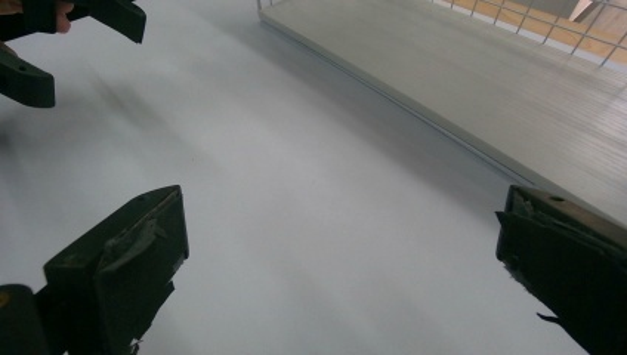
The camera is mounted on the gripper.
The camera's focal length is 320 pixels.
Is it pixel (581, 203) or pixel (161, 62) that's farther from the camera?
As for pixel (581, 203) and pixel (161, 62), the farther away is pixel (161, 62).
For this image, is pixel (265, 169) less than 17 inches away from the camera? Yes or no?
Yes.
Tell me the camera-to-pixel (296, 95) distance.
Pixel (296, 95) appears at a camera distance of 11.7 inches.
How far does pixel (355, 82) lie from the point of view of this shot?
Seen from the camera, pixel (355, 82) lies at a depth of 12.0 inches.
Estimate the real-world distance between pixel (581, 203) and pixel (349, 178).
The distance of pixel (581, 203) from pixel (349, 178) is about 5.8 inches.
